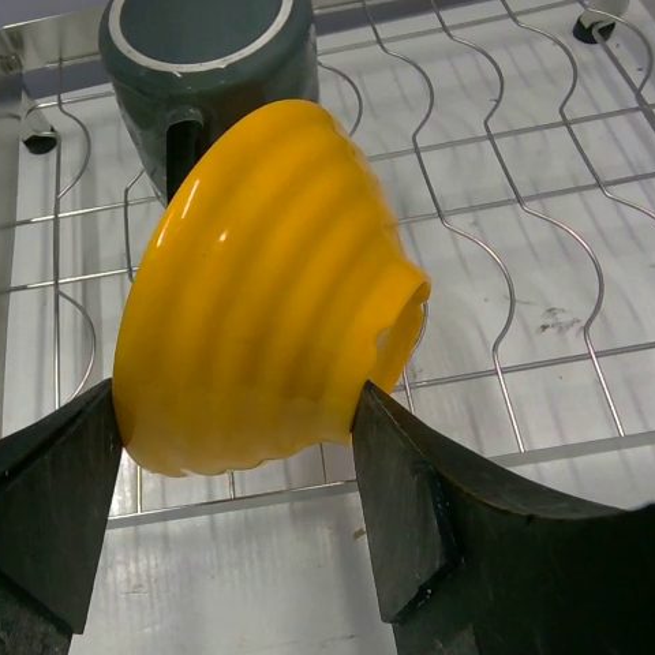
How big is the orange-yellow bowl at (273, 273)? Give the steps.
Real size ≈ 10.4 cm
Edge pixels: (187, 476), (358, 149)
Size in pixels = √((358 − 187)² + (476 − 149)²) = 369 px
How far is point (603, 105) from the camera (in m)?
0.33
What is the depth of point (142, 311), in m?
0.12
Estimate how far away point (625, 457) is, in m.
0.25
